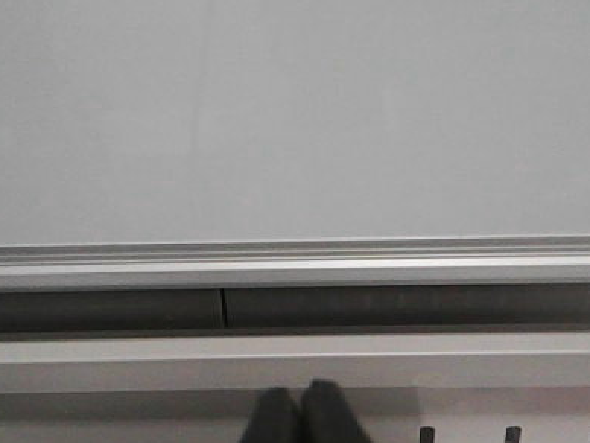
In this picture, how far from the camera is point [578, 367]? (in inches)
around 12.7 inches
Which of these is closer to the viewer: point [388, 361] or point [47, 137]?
point [47, 137]
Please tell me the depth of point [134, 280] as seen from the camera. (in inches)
around 11.7 inches
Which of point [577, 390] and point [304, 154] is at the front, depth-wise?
point [304, 154]
